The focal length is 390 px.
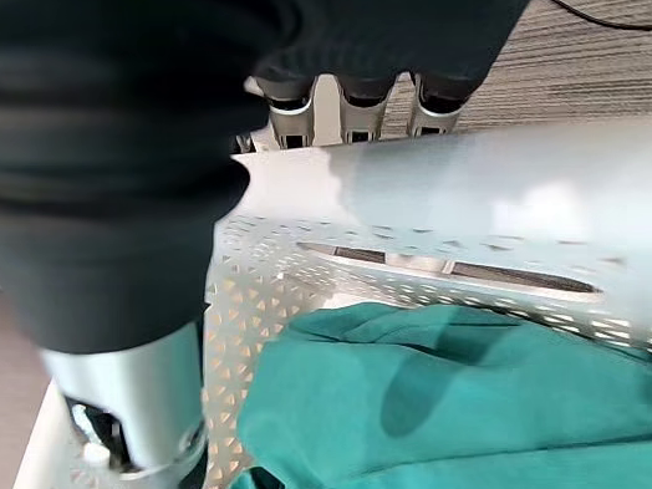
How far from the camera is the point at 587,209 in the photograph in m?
0.07

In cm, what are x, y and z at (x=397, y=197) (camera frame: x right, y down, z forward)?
(1.8, -1.2, 9.9)

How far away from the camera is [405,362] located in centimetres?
14.8

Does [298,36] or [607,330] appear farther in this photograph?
[607,330]

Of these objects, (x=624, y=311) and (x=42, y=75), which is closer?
(x=42, y=75)

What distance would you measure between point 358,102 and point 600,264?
0.07 m

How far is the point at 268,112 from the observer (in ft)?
0.23

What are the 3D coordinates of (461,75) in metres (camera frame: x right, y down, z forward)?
(0.034, -0.042, 0.103)

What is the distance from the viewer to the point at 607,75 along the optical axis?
638 mm

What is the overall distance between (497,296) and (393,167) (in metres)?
0.07

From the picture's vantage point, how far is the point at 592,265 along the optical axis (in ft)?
0.28

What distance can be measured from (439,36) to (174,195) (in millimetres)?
66

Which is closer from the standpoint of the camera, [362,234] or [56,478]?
[362,234]

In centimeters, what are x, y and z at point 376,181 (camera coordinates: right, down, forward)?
(1.3, -1.6, 10.3)

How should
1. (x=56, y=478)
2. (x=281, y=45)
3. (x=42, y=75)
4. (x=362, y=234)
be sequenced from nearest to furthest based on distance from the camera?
(x=42, y=75), (x=281, y=45), (x=362, y=234), (x=56, y=478)

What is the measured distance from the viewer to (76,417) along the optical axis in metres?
0.06

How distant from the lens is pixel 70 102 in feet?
0.14

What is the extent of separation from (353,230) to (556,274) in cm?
5.2

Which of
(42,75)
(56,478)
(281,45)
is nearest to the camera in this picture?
(42,75)

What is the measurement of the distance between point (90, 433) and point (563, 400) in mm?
143

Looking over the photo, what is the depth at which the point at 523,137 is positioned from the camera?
0.267 ft

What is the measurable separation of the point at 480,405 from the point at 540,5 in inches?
33.96

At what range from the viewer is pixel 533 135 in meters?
0.08
